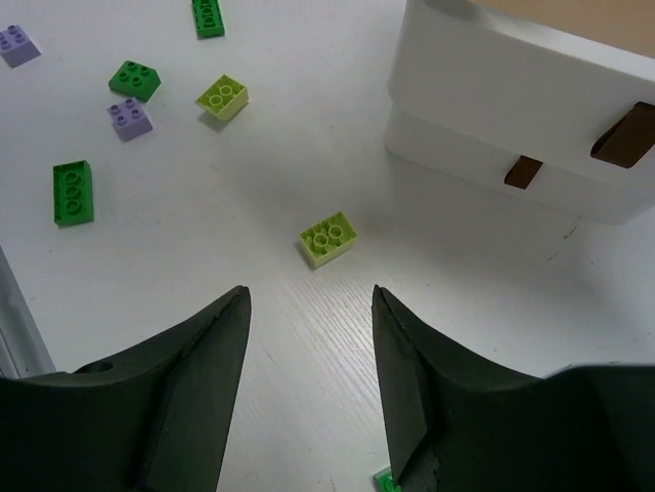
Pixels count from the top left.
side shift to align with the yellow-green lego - 0.6 centimeters to the right
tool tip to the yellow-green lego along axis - 16.4 centimeters
